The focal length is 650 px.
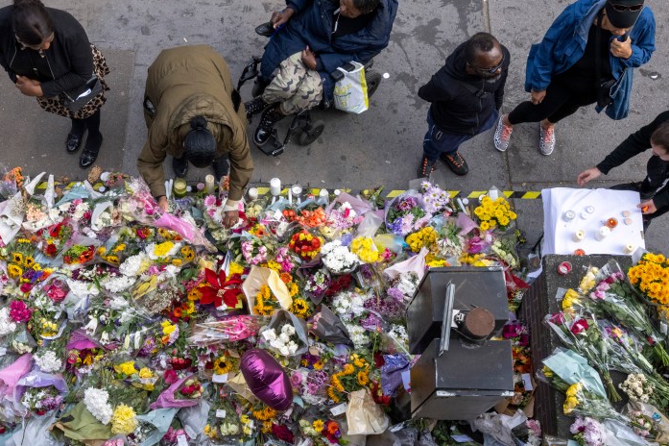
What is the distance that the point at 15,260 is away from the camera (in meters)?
4.32

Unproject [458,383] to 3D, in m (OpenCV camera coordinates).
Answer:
(0.56, 0.72, 2.90)

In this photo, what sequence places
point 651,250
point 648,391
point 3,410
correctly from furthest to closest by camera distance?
1. point 651,250
2. point 3,410
3. point 648,391

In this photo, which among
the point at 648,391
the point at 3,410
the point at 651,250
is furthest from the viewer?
the point at 651,250

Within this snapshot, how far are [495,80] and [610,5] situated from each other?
0.77 metres

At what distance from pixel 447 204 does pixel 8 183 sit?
3.06 meters

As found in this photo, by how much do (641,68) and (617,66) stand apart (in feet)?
5.11

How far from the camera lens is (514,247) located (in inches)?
179

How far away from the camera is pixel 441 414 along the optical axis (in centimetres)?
333

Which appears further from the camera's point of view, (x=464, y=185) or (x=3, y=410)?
(x=464, y=185)

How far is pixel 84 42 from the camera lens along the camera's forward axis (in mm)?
4006

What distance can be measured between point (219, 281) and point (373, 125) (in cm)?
192

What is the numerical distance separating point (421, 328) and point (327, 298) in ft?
3.83

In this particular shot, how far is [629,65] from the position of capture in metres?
4.11

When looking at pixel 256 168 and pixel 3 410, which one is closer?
pixel 3 410

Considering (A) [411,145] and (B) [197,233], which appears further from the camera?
(A) [411,145]

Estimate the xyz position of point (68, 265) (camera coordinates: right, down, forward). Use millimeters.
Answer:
(-1712, 274, 4285)

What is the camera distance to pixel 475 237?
4.42 metres

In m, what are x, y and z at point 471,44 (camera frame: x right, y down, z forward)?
(0.81, -1.04, 3.75)

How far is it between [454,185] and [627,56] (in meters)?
1.61

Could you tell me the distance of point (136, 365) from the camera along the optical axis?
4.03 metres

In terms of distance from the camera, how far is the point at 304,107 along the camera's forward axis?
15.3ft

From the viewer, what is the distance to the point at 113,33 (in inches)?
216
